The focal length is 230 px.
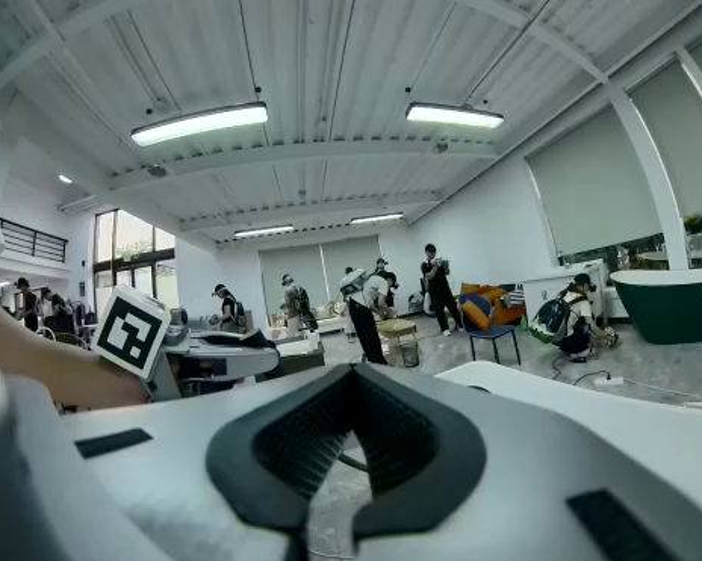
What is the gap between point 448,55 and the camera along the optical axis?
4.207 feet

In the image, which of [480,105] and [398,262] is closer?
[480,105]

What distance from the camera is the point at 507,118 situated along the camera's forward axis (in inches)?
85.22

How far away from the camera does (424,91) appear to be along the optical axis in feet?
5.641

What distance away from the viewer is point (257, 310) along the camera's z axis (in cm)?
478.1

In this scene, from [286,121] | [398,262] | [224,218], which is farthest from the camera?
[398,262]

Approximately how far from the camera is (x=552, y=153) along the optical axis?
219.5cm

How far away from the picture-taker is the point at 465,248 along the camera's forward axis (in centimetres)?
436.2

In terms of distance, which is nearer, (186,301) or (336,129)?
(336,129)

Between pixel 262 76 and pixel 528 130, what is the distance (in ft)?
10.583

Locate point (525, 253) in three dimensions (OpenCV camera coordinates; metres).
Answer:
(2.712, -0.361, 3.022)

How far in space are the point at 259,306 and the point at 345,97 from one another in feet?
13.957

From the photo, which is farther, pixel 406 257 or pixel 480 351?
pixel 406 257

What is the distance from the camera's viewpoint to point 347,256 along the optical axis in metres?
4.926

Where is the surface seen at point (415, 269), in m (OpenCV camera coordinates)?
(1.433, -0.220, 5.004)

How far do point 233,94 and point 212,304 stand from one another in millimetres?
4416

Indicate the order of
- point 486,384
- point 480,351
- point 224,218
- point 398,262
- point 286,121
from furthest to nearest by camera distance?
point 398,262
point 224,218
point 480,351
point 286,121
point 486,384

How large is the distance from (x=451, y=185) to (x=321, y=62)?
353.7 cm

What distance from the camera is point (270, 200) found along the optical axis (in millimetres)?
3685

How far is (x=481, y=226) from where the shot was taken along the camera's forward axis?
3.803 meters

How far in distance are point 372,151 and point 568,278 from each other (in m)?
2.721

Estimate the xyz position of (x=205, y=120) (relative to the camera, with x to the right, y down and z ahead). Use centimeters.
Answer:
(-111.1, -116.2, 130.0)

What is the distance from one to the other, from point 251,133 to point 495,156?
3.352m
